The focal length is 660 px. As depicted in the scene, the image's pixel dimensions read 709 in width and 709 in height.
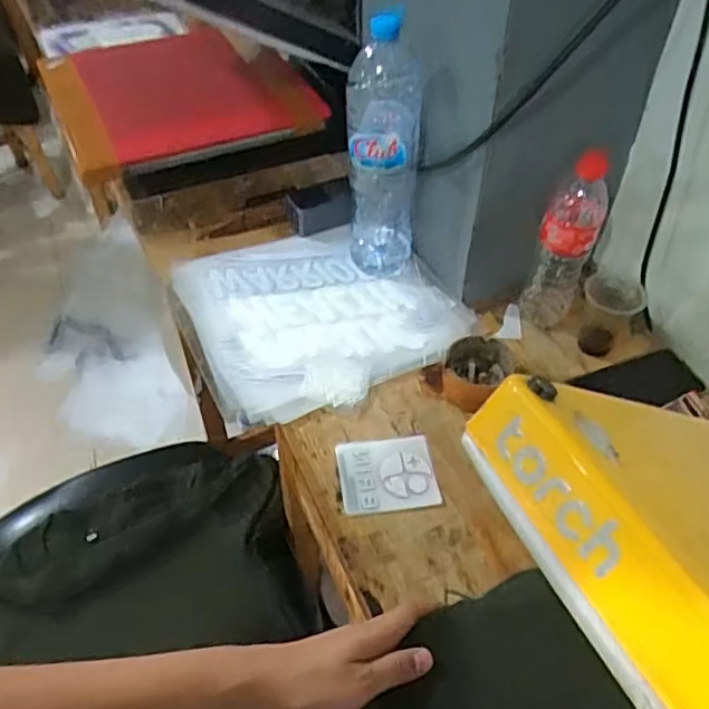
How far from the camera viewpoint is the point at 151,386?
1846mm

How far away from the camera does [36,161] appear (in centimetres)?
251.4

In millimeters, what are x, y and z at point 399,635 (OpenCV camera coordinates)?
(30, 192, 446)

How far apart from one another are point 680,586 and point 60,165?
2661mm

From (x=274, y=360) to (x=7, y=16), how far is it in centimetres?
160.0

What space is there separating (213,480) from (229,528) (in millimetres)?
83

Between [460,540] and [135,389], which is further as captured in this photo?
[135,389]

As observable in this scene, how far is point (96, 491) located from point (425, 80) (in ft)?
2.59

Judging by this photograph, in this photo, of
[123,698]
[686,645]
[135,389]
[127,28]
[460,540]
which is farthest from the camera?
[135,389]

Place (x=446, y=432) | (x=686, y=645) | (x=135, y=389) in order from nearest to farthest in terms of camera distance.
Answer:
(x=686, y=645) → (x=446, y=432) → (x=135, y=389)

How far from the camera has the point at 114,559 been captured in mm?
986

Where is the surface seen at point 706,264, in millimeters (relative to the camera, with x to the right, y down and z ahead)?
(408, -105, 768)

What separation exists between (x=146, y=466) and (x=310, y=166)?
581mm

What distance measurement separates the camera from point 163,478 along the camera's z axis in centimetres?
107.0

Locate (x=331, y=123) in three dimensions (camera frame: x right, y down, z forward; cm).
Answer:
(-3.6, -35.5, 102.1)

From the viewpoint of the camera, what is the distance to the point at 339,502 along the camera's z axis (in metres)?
0.67

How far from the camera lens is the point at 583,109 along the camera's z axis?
72.2 cm

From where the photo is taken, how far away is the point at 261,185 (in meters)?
1.13

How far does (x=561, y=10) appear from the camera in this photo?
24.42 inches

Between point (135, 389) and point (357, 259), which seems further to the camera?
point (135, 389)

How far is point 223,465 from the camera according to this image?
3.559ft

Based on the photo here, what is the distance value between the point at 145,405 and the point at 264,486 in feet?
3.01

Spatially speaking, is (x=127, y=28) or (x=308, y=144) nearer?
(x=308, y=144)
